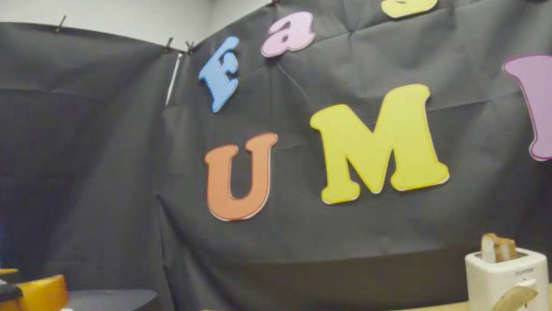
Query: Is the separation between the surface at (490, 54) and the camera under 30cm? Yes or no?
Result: No.
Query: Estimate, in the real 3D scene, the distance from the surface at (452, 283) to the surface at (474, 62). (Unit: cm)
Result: Roughly 67.1cm in a straight line.
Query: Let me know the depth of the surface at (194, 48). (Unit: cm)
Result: Looks like 154.8cm.
